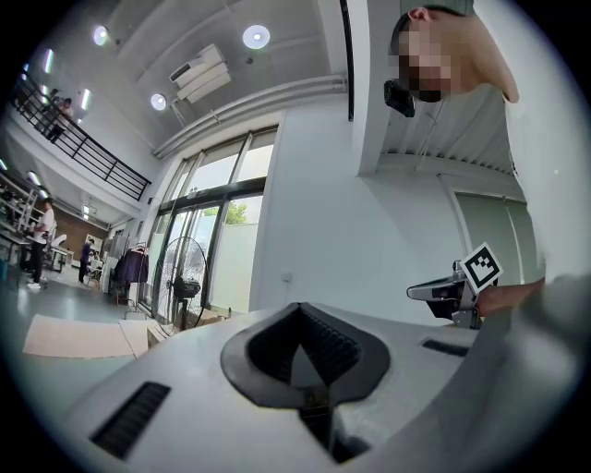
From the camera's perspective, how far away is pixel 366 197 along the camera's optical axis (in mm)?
1382

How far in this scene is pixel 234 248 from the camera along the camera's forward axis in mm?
1955

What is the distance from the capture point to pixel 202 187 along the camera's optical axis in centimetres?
270.8

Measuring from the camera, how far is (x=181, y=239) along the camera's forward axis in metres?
2.258

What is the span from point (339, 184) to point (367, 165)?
1.251 feet

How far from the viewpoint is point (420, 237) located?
3.660 feet

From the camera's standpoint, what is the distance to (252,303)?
1270mm

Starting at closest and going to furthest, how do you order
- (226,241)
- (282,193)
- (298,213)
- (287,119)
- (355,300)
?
(355,300) < (298,213) < (282,193) < (226,241) < (287,119)

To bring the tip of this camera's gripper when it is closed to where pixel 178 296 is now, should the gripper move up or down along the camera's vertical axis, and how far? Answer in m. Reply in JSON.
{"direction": "down", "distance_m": 0.413}

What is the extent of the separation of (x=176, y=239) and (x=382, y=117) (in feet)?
11.715

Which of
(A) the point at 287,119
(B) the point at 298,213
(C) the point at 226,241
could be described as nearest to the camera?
(B) the point at 298,213

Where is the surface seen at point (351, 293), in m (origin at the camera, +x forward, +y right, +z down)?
(1.126, 0.483, 0.518)

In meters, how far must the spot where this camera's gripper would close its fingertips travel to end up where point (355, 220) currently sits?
1.367

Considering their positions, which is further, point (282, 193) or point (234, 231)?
point (234, 231)

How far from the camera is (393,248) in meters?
1.154

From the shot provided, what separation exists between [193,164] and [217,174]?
4.266ft

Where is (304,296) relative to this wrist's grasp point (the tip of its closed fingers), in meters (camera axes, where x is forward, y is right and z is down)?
(1.105, 0.064, 0.512)

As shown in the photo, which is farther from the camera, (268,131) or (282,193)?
(268,131)

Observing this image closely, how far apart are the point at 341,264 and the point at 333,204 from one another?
633 mm

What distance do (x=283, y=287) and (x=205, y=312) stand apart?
1.077 meters

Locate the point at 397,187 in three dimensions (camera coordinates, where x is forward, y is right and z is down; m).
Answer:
(1.336, 1.148, -0.541)

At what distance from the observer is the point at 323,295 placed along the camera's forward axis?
1.178 m

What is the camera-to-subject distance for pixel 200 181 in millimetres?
2829

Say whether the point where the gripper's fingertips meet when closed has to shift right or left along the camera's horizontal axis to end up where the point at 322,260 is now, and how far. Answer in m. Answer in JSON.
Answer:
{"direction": "right", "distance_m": 0.240}

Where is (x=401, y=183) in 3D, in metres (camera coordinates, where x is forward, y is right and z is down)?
(1.338, 1.213, -0.594)

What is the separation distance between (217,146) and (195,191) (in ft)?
5.725

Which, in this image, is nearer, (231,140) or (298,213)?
(298,213)
